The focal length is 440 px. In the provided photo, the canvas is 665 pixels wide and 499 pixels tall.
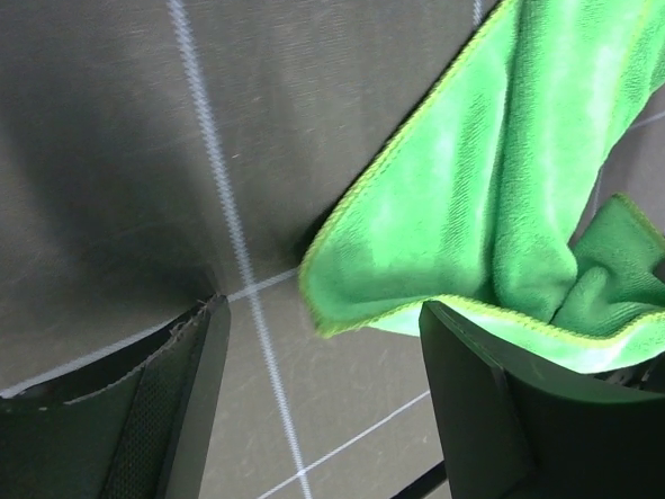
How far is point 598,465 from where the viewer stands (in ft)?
0.185

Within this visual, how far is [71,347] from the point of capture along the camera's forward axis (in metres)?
0.131

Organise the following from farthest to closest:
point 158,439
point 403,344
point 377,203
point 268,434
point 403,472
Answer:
1. point 403,472
2. point 403,344
3. point 268,434
4. point 377,203
5. point 158,439

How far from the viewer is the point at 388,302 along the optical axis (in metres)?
0.171

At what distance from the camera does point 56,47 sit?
10.4cm

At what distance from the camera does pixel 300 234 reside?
160mm

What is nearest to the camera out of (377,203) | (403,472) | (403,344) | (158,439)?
(158,439)

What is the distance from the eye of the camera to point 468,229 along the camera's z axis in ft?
0.635

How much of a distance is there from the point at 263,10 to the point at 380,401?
179 mm

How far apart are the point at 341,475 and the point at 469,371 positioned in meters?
0.159

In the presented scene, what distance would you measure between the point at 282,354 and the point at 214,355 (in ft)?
0.151

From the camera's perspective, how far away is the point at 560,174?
194mm

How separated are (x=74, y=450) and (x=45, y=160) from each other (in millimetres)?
80

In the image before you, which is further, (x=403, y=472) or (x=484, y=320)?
(x=403, y=472)

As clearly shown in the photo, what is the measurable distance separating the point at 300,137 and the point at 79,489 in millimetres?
112

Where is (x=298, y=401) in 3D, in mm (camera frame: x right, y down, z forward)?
(-15, 66, 191)

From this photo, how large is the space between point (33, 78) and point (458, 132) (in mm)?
139

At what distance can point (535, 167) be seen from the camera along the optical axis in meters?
0.186

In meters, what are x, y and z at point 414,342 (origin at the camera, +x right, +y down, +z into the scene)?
(0.041, 0.046, 0.219)

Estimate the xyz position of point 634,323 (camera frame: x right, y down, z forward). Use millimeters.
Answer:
(135, 33, 195)

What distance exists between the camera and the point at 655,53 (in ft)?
0.632

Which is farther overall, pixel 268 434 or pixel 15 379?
pixel 268 434
